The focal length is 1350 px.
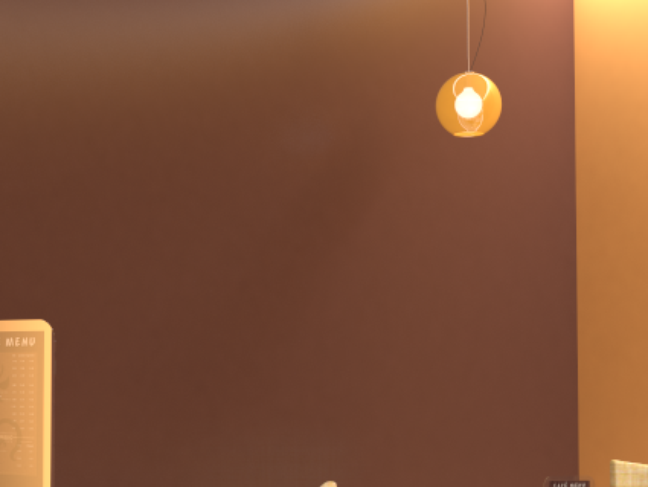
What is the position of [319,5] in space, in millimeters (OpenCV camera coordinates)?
(-26, -1124, 6489)

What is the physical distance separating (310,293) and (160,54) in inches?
52.1

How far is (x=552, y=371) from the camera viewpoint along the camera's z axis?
287 inches

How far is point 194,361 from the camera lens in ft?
19.1

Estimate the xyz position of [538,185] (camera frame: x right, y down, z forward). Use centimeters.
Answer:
(114, -30, 734)

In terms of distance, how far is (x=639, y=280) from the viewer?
7108 millimetres

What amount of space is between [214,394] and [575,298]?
244cm

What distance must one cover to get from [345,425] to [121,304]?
1405 mm

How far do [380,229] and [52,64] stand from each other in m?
1.97

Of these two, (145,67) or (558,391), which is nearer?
(145,67)

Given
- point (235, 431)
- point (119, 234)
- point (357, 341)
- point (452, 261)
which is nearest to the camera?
point (119, 234)

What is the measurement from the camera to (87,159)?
5.47m

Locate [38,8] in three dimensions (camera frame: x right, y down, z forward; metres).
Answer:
(-1.13, -0.93, 5.33)

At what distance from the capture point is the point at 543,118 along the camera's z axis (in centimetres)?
740

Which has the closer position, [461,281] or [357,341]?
[357,341]

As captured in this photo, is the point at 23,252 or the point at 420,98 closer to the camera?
the point at 23,252

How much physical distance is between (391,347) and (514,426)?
3.06 ft

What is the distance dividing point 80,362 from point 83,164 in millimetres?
803

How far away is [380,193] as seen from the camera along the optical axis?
262 inches

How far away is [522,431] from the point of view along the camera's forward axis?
7128 mm

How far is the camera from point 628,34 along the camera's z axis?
7.27 meters

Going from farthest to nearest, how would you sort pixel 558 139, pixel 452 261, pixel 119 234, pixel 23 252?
pixel 558 139 → pixel 452 261 → pixel 119 234 → pixel 23 252

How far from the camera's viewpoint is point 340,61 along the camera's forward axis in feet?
21.5
